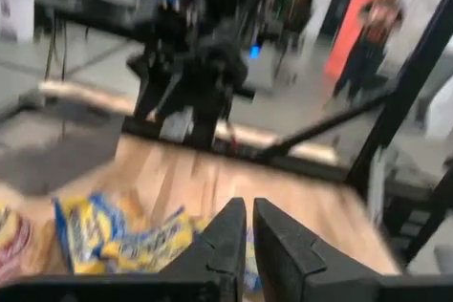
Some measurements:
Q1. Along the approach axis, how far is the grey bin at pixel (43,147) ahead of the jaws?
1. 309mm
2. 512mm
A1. 1

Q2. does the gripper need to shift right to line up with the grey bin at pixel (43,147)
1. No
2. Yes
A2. 1

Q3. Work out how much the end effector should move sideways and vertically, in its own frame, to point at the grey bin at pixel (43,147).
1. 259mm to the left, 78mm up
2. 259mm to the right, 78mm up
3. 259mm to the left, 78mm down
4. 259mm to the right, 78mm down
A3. 3

